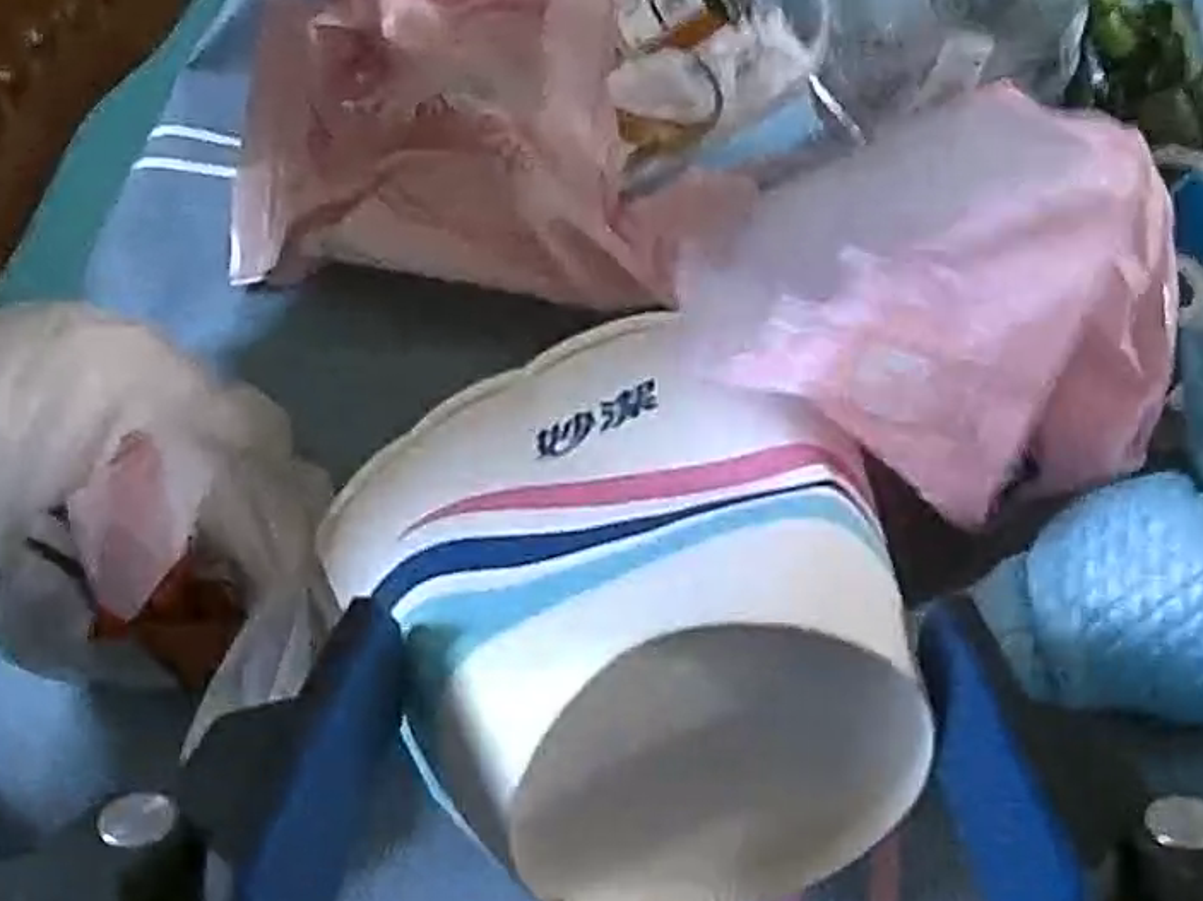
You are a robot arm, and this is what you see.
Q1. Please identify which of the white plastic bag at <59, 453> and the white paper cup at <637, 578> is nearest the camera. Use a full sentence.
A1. Comparing how far the white plastic bag at <59, 453> and the white paper cup at <637, 578> are from the camera, the nearer is the white paper cup.

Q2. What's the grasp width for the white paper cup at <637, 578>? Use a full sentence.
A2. The estimated width of the white paper cup at <637, 578> is 5.9 cm.

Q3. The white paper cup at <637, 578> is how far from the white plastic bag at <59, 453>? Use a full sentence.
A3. The distance of the white plastic bag at <59, 453> from the white paper cup at <637, 578> is about 9.5 cm.

